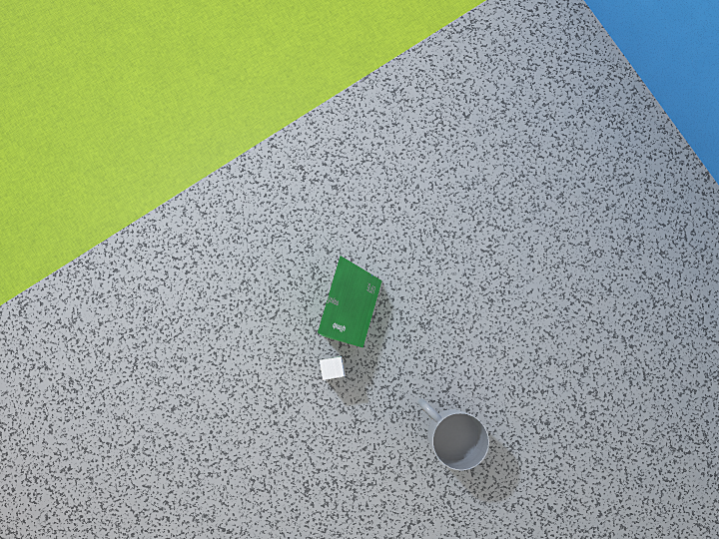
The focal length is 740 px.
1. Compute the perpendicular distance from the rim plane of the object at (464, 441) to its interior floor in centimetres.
7.2 centimetres
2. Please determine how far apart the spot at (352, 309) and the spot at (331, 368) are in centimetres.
7.9 centimetres
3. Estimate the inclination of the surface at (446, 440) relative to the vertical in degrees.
90 deg
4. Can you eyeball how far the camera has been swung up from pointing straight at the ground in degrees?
7 deg
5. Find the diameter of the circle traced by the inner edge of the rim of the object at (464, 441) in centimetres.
6.8 centimetres
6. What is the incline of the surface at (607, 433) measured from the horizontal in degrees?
0 deg
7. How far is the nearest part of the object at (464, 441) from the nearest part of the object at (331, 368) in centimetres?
9.9 centimetres
